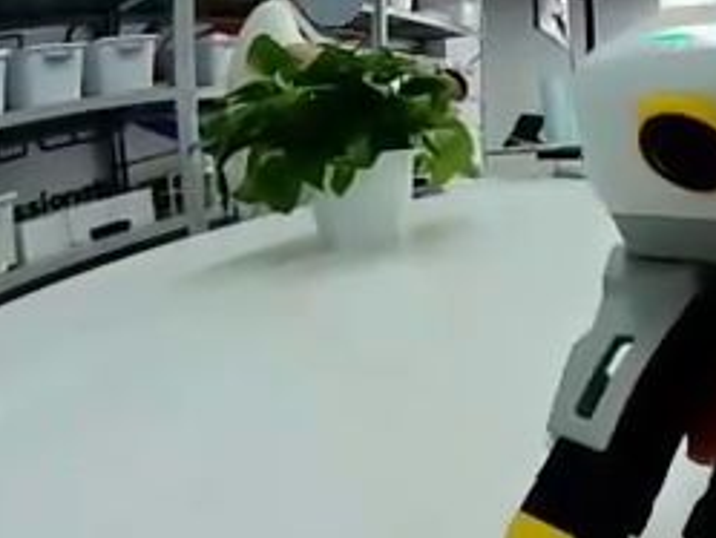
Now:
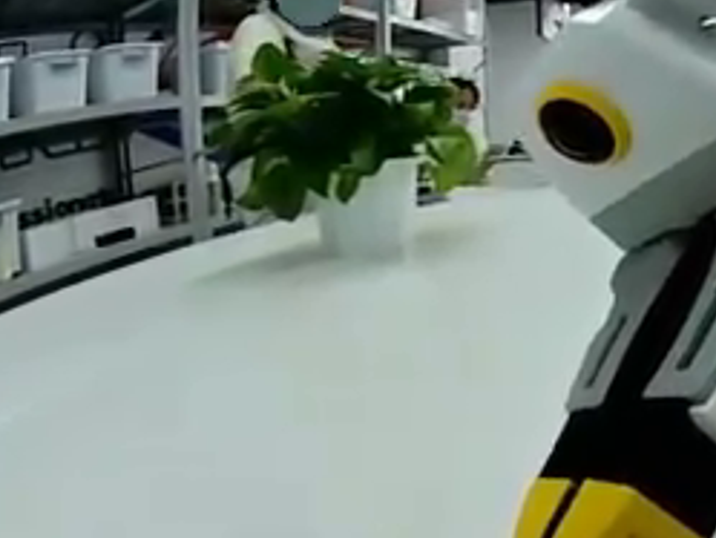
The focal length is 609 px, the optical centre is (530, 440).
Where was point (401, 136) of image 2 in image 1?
[396, 128]
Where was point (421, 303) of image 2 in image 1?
[417, 297]
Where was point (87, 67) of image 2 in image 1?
[83, 60]
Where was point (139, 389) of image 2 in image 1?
[134, 385]
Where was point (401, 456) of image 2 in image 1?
[397, 452]
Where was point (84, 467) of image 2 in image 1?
[80, 464]
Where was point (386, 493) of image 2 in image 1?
[383, 490]
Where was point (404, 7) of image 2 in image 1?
out of view
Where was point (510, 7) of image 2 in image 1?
out of view
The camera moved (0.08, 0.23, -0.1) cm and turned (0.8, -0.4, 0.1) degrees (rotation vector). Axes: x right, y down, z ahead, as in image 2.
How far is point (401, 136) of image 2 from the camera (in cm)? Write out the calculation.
Match in image 1: (396, 128)
Lens distortion: too large to triangulate
Depth by eye ≈ 68.0 cm
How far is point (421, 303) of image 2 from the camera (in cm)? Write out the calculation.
Match in image 1: (417, 297)
Lens distortion: small
Corrected for the turn = (417, 297) rotated by (-0.8, 0.4, -0.1) degrees = (422, 306)
Shift in y = 306 − 303 = 3 px, too small to triangulate
Depth by eye ≈ 52.3 cm
